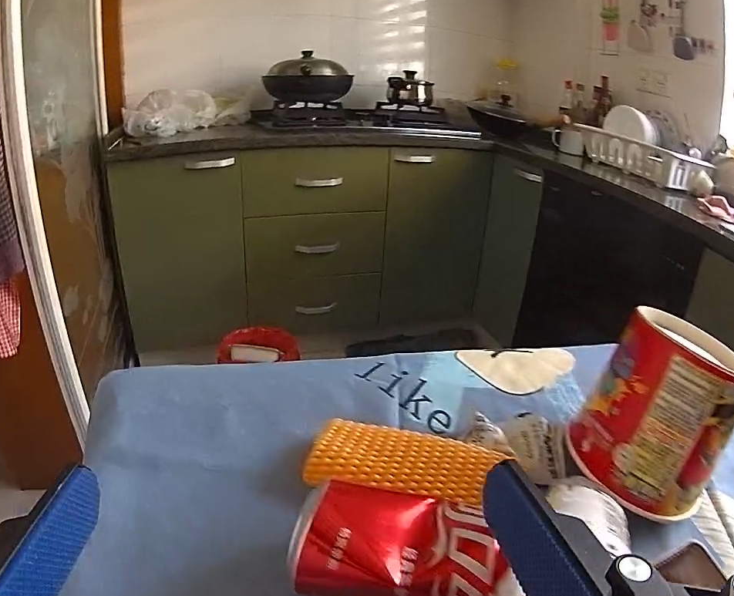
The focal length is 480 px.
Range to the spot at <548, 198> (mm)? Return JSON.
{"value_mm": 1345}
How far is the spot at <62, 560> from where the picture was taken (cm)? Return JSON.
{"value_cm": 7.5}
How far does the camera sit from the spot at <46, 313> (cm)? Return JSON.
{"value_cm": 70.9}
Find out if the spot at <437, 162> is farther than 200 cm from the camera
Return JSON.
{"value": false}
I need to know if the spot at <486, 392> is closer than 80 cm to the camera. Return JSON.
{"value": true}
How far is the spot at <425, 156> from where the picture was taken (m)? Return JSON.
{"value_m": 1.498}
